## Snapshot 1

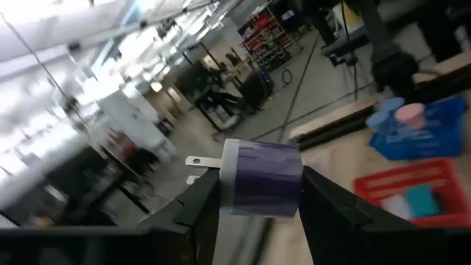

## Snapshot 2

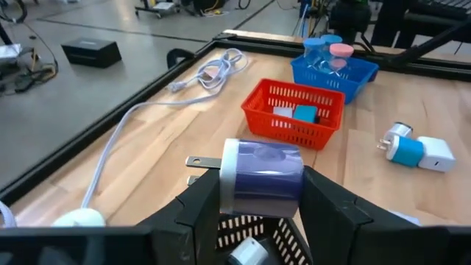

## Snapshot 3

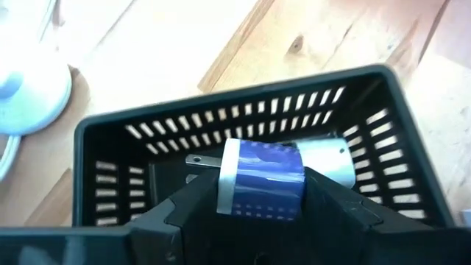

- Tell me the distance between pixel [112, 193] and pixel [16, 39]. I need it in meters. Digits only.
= 0.17
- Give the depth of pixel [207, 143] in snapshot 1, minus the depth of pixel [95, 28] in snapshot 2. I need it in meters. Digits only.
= 1.25
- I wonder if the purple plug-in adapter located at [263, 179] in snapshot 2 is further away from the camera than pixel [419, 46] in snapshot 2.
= No
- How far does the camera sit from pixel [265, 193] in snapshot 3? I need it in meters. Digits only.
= 0.09
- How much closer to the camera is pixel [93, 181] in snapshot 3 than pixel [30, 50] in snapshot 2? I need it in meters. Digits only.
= 2.65
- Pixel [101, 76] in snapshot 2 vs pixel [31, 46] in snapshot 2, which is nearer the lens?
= pixel [101, 76] in snapshot 2
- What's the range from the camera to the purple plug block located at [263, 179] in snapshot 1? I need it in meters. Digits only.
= 0.09
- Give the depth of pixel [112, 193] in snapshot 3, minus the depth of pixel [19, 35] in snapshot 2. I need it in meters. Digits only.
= -3.06
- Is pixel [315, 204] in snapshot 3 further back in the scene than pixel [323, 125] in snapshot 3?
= No
